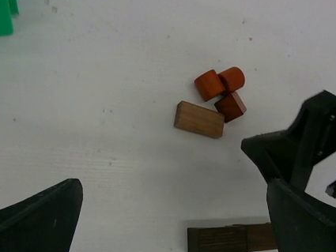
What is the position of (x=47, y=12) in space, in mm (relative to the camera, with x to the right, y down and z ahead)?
(-131, -124, 354)

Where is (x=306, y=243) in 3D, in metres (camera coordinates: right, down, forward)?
(0.046, 0.039, 0.096)

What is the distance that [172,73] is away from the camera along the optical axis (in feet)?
1.286

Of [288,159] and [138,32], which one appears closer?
[288,159]

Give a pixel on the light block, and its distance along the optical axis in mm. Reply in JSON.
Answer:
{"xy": [198, 119], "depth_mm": 371}

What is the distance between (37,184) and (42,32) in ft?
0.533

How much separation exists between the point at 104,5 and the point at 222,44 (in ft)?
0.537

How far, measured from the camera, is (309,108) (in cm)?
21.3

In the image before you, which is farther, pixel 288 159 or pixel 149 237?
pixel 149 237

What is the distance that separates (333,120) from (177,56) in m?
0.233

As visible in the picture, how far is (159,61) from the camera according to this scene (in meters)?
0.389

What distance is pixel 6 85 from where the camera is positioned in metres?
0.318

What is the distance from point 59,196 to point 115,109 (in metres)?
0.230

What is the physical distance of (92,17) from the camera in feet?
1.221

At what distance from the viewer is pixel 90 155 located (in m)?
0.327

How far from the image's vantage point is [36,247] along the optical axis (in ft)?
0.348

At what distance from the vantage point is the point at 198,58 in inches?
16.30
